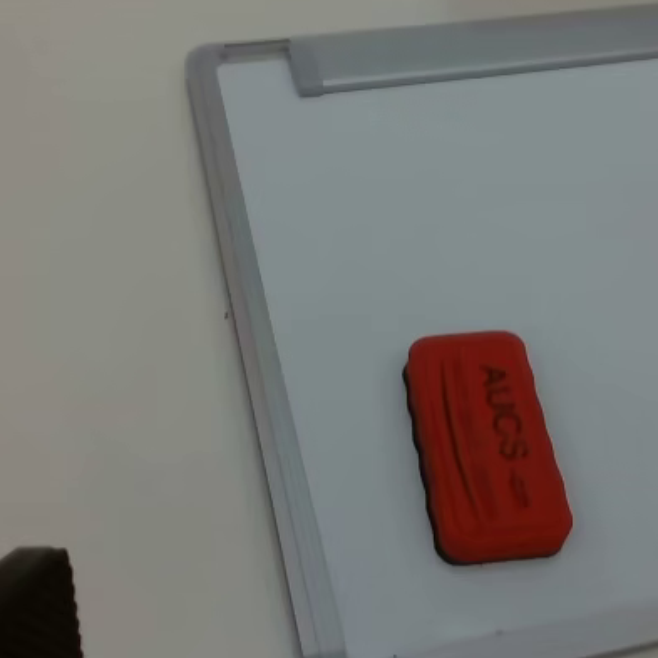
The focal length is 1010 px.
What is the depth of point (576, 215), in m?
0.57
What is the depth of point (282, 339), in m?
0.50
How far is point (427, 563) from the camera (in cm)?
43.7
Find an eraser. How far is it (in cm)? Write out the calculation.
Pixel: (489, 446)
Opposite edges: (465, 333), (508, 560)
Size in pixels = √((508 − 465)² + (560 − 333)²) = 231 px
Physical size ≈ 10.8 cm
Distance = focal length × physical size / size in pixels = 1010 × 10.8 / 231 = 47.2 cm
